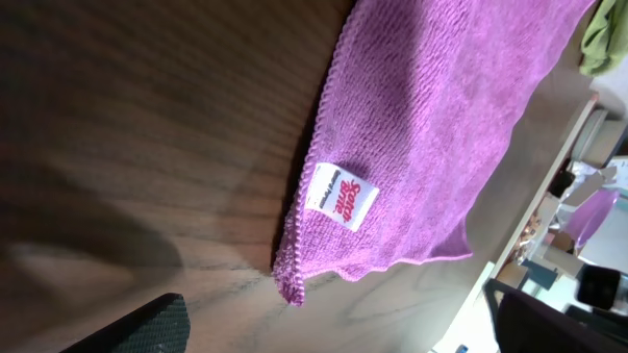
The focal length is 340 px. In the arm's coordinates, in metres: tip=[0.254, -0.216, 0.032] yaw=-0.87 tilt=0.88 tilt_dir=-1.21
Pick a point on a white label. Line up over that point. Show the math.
White label: pixel (341, 197)
Where the gripper would land: (237, 228)
Offset right in the image ≈ 0.039 m
Offset up in the image ≈ -0.003 m
Image right, in the arm's axes = (cos(yaw), sin(yaw)) = (cos(-0.87), sin(-0.87)) = (0.645, -0.764)
Image up, in the arm's axes = (-sin(yaw), cos(yaw)) = (0.764, 0.645)
Move = offset right * image right + offset up * image up = 0.039 * (0.645, -0.764) + (-0.003) * (0.764, 0.645) = (0.023, -0.032) m
Goal = tip + move = (0.254, -0.216) + (0.023, -0.032) = (0.277, -0.248) m
Distance to move = sqrt(0.023^2 + (-0.032)^2) = 0.039 m
Lined up before moving (within 0.02 m)? 0.039 >= 0.02, so no
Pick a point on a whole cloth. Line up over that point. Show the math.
Whole cloth: pixel (422, 74)
Where the gripper would land: (237, 228)
Offset right in the image ≈ 0.086 m
Offset up in the image ≈ 0.034 m
Image right, in the arm's axes = (cos(yaw), sin(yaw)) = (cos(-0.87), sin(-0.87)) = (0.645, -0.764)
Image up, in the arm's axes = (-sin(yaw), cos(yaw)) = (0.764, 0.645)
Move = offset right * image right + offset up * image up = 0.086 * (0.645, -0.764) + 0.034 * (0.764, 0.645) = (0.081, -0.044) m
Goal = tip + move = (0.254, -0.216) + (0.081, -0.044) = (0.335, -0.260) m
Distance to move = sqrt(0.081^2 + (-0.044)^2) = 0.092 m
Lined up before moving (within 0.02 m)? 0.092 >= 0.02, so no
